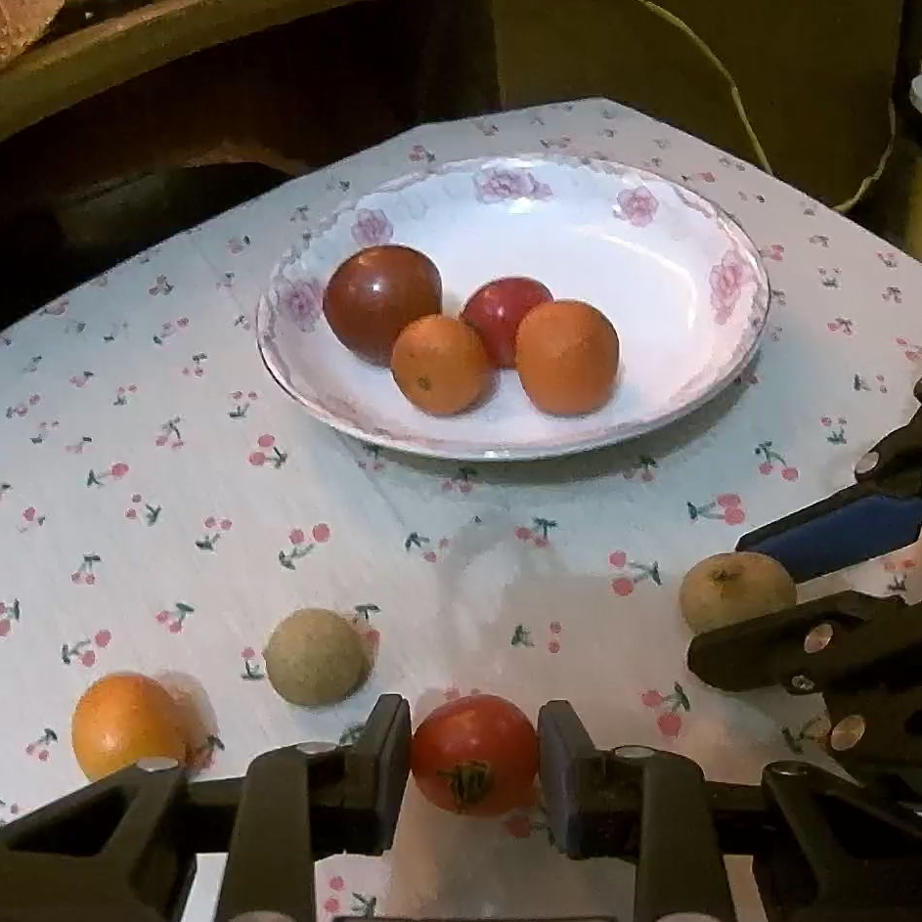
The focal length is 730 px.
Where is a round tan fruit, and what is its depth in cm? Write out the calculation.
Pixel: (316, 653)
Edges: (320, 608), (320, 708)
Size in pixels = 708 − 608 = 100 px
Actual size ≈ 2.6 cm
Depth = focal length × actual size / size in pixels = 730 × 2.6 / 100 = 19.0 cm
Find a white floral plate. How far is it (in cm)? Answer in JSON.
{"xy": [672, 258], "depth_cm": 26.6}
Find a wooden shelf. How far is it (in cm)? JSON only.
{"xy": [97, 73], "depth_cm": 25.6}
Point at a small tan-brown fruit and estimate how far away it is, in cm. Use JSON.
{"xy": [735, 590], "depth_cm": 16.4}
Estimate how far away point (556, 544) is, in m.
0.213
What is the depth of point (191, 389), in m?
0.273
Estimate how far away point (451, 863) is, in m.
0.162
